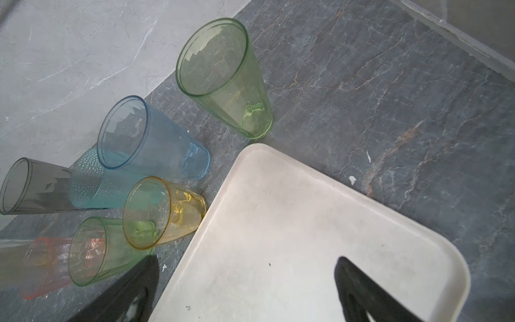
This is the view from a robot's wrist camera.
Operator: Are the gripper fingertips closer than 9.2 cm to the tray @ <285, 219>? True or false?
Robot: False
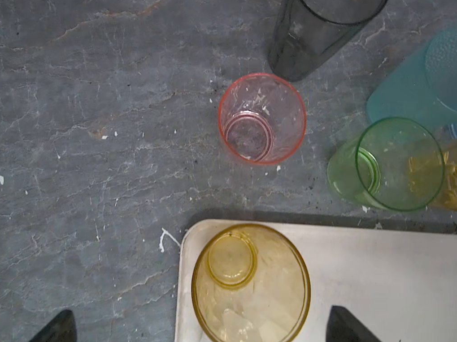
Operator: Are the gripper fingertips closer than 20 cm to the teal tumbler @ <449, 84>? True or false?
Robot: False
